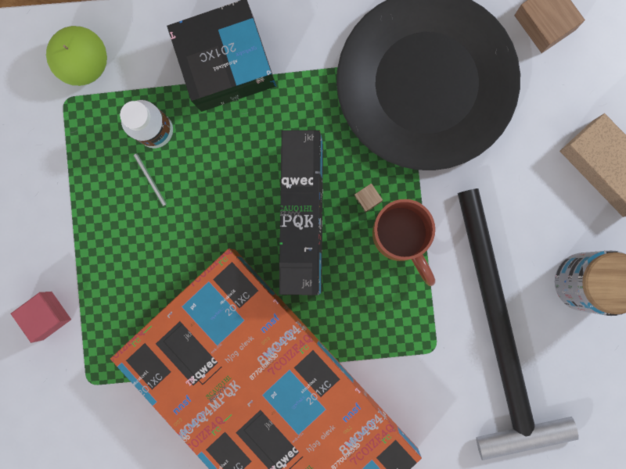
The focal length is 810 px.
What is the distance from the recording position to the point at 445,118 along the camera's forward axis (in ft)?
3.117

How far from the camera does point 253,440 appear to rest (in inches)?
35.16

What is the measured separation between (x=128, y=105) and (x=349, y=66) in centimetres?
25.8

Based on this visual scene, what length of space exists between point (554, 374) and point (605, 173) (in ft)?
0.778

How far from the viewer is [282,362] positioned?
2.938 feet

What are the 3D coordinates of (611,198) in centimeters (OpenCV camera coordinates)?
(34.0, -4.1, 92.1)

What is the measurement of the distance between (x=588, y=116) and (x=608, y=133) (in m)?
0.055

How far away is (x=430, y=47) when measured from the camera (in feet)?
3.133

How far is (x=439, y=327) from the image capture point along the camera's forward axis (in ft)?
3.098

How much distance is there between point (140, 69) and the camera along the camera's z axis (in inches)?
38.40

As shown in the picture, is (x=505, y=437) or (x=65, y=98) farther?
(x=65, y=98)

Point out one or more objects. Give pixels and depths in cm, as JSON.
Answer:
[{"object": "mug", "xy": [406, 234], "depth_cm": 94.6}, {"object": "cube", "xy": [41, 316], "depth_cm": 92.5}, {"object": "box", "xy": [256, 381], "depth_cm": 89.6}]

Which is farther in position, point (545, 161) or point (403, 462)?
point (545, 161)

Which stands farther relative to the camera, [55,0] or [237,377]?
[55,0]

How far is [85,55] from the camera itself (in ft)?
3.018

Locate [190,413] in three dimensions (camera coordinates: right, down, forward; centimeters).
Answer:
(-13.6, 19.8, 89.8)

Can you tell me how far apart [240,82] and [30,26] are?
0.944 feet

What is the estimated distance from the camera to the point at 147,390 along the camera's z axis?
2.957ft
